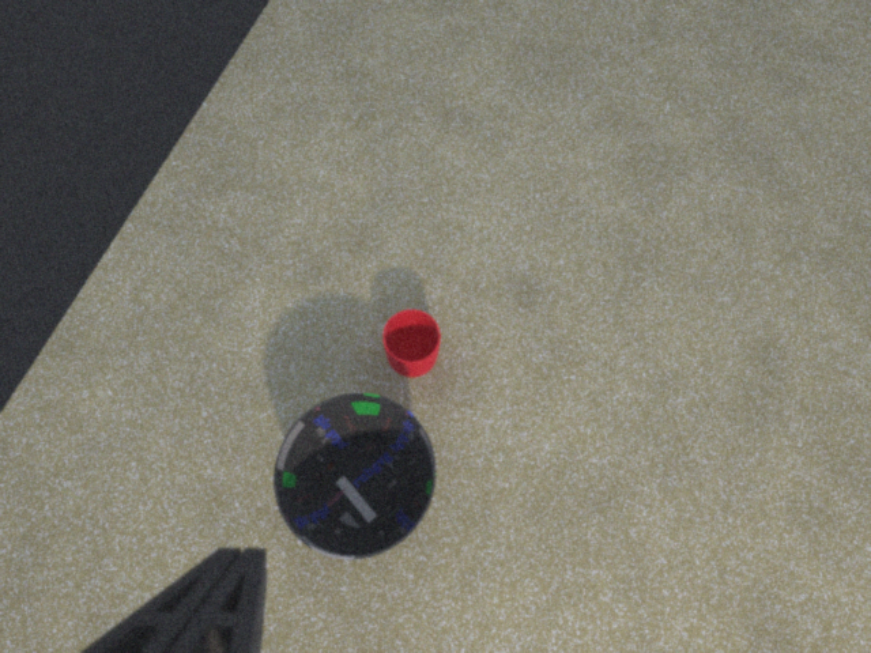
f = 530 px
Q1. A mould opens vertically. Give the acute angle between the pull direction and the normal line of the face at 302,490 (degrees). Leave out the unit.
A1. 71

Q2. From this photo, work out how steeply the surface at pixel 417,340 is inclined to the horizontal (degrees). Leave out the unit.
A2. 0

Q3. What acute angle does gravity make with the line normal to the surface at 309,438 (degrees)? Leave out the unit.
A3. 79

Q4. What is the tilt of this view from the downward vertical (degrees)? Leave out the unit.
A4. 22

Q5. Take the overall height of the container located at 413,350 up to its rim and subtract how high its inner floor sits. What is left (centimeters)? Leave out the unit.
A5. 3.4

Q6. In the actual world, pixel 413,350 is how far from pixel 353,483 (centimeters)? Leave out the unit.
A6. 10.7

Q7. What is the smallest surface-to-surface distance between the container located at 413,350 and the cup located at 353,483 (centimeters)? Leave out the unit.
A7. 3.7

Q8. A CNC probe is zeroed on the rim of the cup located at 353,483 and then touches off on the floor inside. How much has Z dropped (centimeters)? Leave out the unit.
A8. 6.8

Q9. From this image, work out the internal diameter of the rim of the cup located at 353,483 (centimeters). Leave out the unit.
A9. 9.1

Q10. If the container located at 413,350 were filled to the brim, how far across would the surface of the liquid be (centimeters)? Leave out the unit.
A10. 3.9

